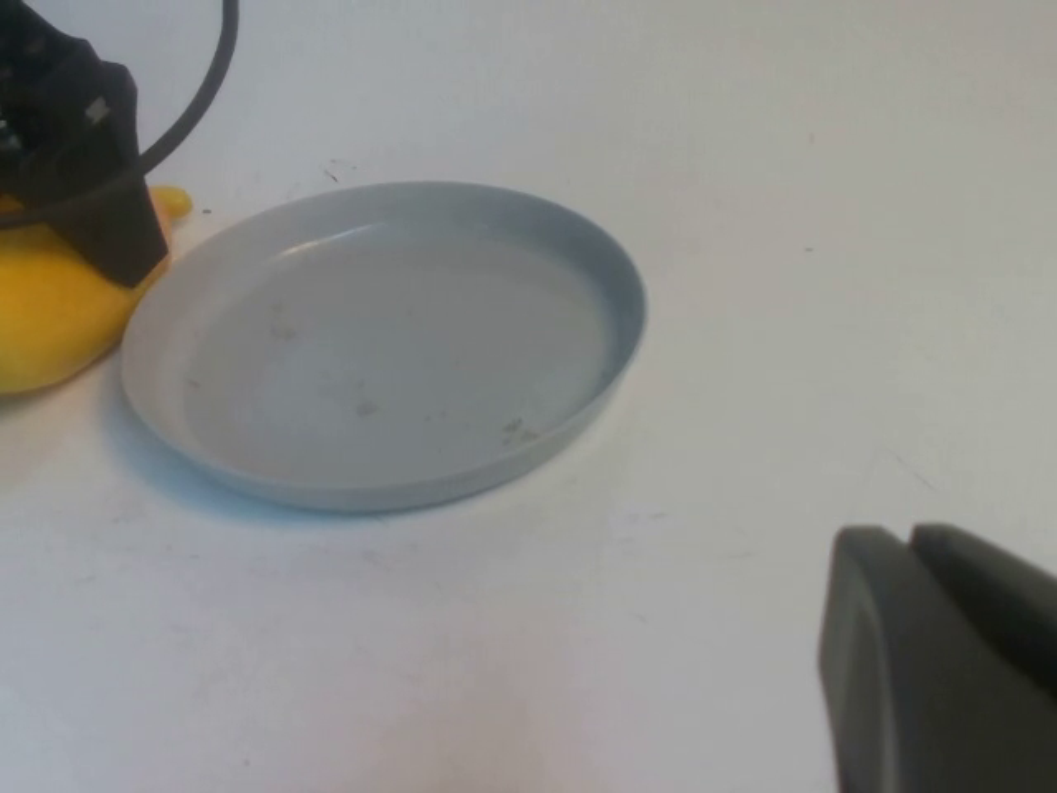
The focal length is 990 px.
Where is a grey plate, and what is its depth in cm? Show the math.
Pixel: (388, 347)
Edge pixels: (126, 398), (646, 299)
Apparent span = sqrt((646 - 126)^2 + (398 - 299)^2) = 529 px
Actual span: about 18.1 cm
Depth = focal length * actual span / apparent span = 990 * 18.1 / 529 = 33.9 cm
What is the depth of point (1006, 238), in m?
0.412
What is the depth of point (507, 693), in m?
0.258
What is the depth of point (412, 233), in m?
0.417
